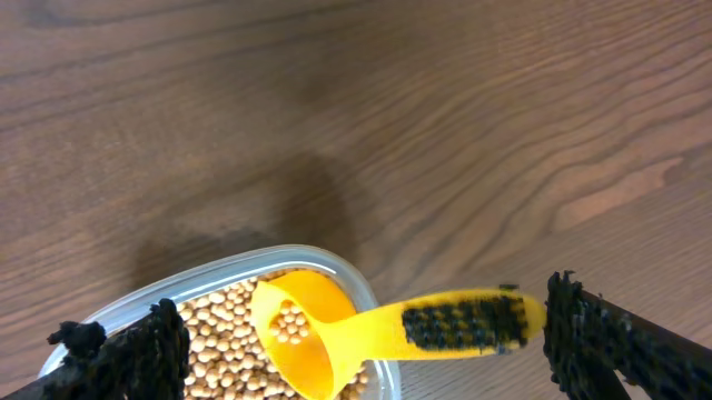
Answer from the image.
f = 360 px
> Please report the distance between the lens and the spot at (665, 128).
~286 mm
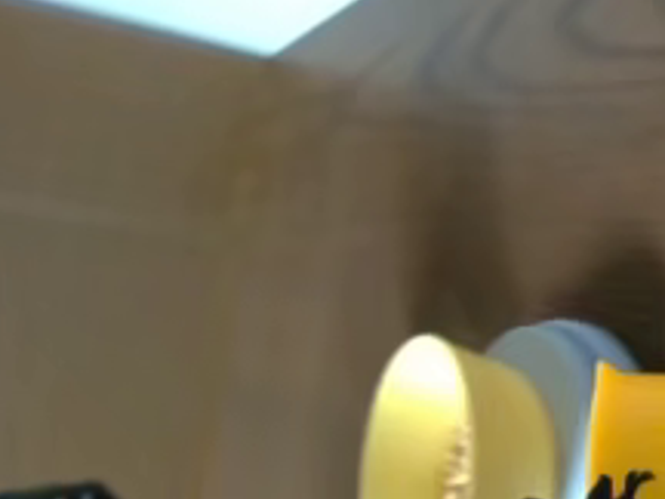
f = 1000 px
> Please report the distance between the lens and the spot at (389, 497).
~476 mm
